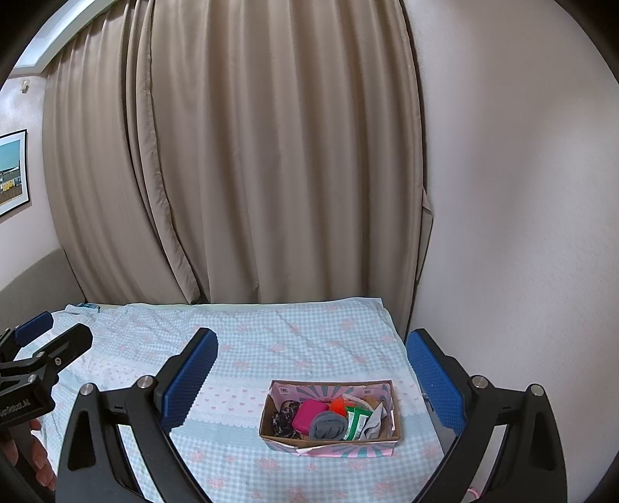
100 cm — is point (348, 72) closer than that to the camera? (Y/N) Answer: Y
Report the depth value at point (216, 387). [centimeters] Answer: 63.0 cm
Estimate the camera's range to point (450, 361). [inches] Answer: 3.1 in
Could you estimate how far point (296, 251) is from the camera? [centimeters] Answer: 97.2 cm
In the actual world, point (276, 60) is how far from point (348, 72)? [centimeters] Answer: 24.6 cm
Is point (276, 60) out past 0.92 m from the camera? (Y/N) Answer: N
